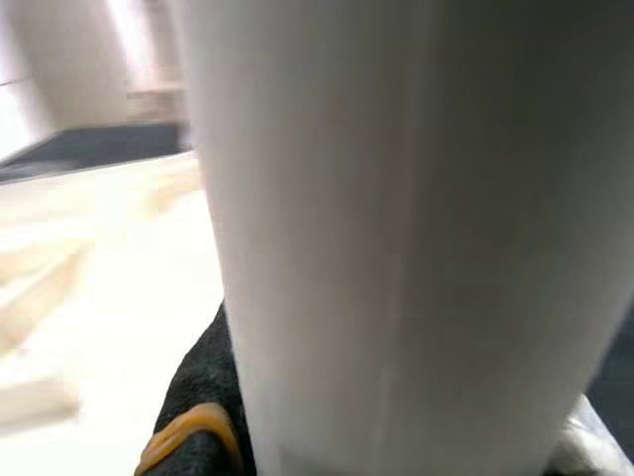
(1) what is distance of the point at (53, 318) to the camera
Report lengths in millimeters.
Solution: 267 millimeters
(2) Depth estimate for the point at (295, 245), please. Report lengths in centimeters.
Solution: 5.1 centimeters
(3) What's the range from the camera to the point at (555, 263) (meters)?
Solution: 0.048 meters
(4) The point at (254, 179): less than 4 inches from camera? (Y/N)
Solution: Y
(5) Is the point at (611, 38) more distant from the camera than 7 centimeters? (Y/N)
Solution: N
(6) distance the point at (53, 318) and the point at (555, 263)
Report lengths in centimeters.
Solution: 30.5 centimeters
